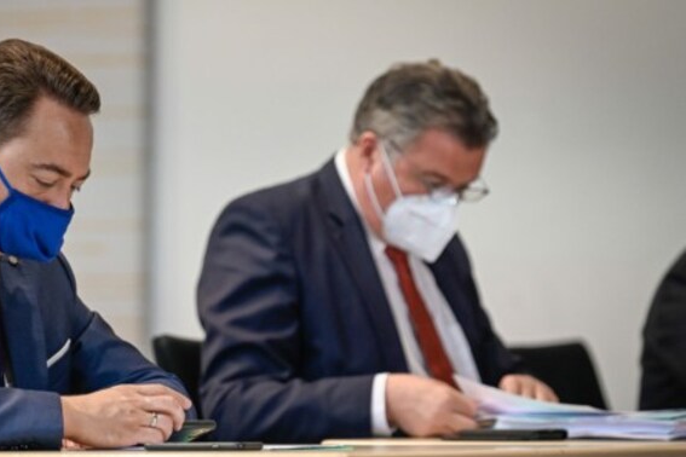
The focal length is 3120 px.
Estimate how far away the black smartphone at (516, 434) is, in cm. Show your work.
Edge pixels: (456, 435), (567, 434)
Physical size across the line of sight ~ 17.8 cm
Size in the image = sqrt((567 - 456)**2 + (435 - 434)**2) = 111 px
Distance = focal length * physical size / size in the image = 3120 * 17.8 / 111 = 500.3 cm
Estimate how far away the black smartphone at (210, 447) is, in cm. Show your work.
Edge pixels: (143, 447), (263, 446)
Physical size across the line of sight ~ 14.8 cm
Size in the image = sqrt((263 - 143)**2 + (447 - 446)**2) = 120 px
Distance = focal length * physical size / size in the image = 3120 * 14.8 / 120 = 384.8 cm
